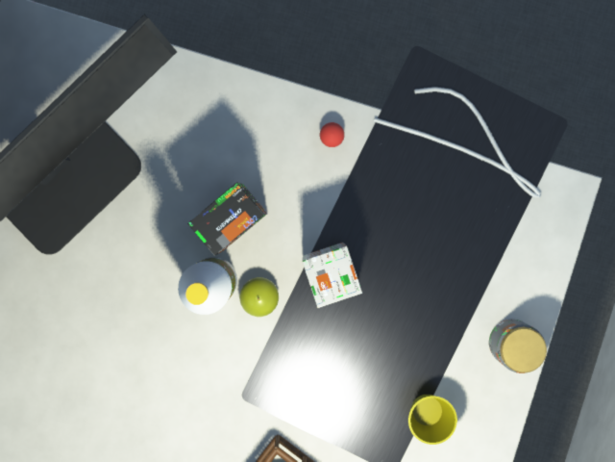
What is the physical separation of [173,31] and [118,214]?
723 millimetres

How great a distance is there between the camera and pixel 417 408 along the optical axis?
196.7 cm

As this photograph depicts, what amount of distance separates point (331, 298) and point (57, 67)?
590 millimetres

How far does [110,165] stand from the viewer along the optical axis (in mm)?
1953

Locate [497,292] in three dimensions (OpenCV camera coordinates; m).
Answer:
(0.305, 0.098, 1.967)

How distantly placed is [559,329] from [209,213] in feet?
3.529

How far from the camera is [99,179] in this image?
6.408ft

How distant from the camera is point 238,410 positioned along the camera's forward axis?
1971mm

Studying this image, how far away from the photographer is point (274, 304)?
1922 mm

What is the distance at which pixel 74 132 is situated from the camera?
1727 mm

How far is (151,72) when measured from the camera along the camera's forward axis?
1812 millimetres

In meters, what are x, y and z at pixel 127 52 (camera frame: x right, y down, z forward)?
(-0.231, -0.229, 1.570)

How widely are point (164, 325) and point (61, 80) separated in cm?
42.6

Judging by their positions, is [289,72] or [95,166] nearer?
[95,166]

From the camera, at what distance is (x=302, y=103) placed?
196.1 cm

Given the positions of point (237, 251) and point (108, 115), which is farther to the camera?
point (237, 251)

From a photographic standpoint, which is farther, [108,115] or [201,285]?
[108,115]
